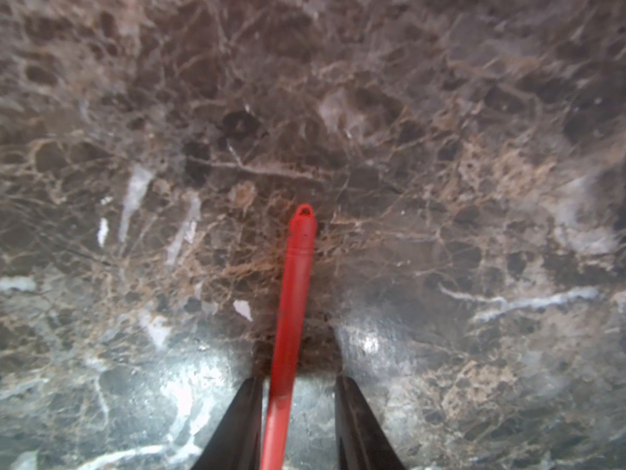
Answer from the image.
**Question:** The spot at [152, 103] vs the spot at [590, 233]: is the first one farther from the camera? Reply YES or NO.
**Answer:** NO

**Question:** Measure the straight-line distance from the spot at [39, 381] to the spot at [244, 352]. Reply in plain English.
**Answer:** Best guess: 7.3 centimeters.

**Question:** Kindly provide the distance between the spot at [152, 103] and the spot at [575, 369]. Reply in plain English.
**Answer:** 17.6 centimeters

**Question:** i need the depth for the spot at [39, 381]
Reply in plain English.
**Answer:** Estimated at 8.6 centimeters.

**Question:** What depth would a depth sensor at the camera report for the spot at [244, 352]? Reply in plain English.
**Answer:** Roughly 9.2 centimeters from the viewpoint.

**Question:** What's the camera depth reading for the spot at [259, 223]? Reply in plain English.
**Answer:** The camera is 8.4 centimeters from the spot at [259, 223].

